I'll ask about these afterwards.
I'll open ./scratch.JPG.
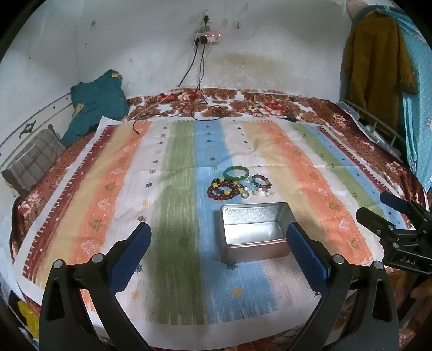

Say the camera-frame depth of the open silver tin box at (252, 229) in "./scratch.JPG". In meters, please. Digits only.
0.35
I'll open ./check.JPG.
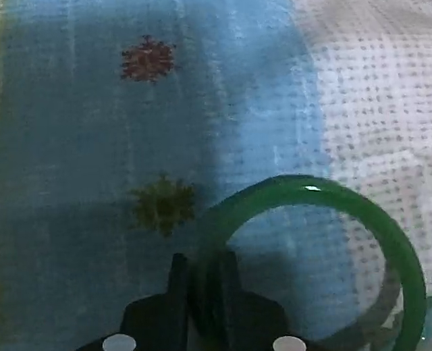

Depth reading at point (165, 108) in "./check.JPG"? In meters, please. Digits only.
0.14
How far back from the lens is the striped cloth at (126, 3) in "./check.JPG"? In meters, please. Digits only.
0.16
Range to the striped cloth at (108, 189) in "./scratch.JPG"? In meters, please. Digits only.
0.41
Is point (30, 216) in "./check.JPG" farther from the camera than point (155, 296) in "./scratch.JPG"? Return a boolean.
false
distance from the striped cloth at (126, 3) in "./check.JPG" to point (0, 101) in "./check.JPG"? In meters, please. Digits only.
0.06
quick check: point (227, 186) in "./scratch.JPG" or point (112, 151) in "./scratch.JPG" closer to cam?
point (227, 186) in "./scratch.JPG"
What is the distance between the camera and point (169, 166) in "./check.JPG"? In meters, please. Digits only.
0.13
